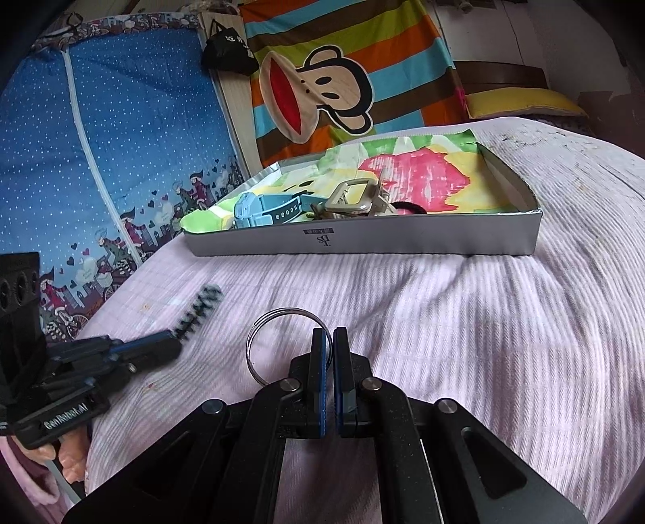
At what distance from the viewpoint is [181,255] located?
26.9 centimetres

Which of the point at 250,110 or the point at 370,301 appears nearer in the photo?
the point at 370,301

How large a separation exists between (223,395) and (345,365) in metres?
0.077

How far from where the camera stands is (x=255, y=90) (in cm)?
119.9

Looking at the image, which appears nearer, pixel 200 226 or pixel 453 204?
pixel 453 204

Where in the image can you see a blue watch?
(262, 210)

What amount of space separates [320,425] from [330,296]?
0.106 metres

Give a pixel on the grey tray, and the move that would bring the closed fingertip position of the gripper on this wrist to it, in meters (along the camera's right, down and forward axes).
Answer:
(363, 242), offset (0.027, -0.058, 0.046)

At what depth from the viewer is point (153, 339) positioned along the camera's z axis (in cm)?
13.0

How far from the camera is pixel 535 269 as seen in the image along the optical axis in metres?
0.112

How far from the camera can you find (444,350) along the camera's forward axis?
0.102m

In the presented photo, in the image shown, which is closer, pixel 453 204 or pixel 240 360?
pixel 240 360

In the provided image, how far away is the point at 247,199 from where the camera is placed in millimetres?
241

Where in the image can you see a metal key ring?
(278, 343)

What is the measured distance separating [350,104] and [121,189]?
4.149 ft

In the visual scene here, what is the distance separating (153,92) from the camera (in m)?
0.639

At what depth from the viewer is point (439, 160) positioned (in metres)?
0.286

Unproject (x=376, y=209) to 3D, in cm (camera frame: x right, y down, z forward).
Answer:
(4.1, -4.8, 18.6)

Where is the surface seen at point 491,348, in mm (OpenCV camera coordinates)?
(77, 35, 91)

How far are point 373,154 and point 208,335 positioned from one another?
0.332m
